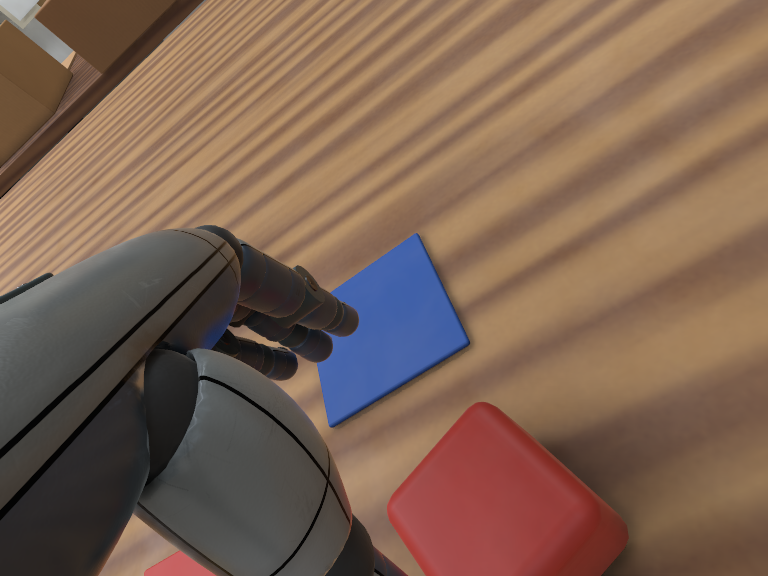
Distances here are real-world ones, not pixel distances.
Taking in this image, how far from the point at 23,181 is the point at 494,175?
1.356 m

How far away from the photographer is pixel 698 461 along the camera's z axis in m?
0.192

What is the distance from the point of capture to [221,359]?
0.279 ft

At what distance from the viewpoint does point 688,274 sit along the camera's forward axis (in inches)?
9.04

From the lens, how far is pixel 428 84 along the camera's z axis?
0.433 meters

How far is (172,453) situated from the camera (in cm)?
7.5

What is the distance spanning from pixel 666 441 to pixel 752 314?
0.064m

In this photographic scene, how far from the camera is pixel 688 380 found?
208 mm

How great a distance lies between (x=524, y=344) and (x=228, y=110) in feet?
1.890

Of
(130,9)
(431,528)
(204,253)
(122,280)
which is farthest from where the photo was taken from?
(130,9)

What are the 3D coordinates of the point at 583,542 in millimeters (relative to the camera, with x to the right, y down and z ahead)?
(63, 80, 157)

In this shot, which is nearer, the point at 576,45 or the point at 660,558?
the point at 660,558

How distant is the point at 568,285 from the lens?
0.856 feet

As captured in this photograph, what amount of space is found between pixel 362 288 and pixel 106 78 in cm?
173.8

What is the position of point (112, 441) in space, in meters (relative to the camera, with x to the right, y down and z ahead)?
(-0.035, 0.020, 0.064)

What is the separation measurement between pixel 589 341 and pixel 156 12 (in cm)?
177.5

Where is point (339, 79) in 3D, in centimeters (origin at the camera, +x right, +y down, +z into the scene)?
(-4.8, -22.4, 53.6)

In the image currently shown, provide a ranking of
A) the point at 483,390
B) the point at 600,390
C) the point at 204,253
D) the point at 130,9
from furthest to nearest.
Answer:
the point at 130,9
the point at 483,390
the point at 600,390
the point at 204,253

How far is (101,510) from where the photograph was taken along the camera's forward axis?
0.060 meters

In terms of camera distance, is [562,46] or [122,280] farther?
[562,46]

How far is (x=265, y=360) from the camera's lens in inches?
7.68

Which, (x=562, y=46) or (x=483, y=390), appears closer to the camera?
(x=483, y=390)

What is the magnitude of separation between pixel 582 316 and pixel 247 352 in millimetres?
162
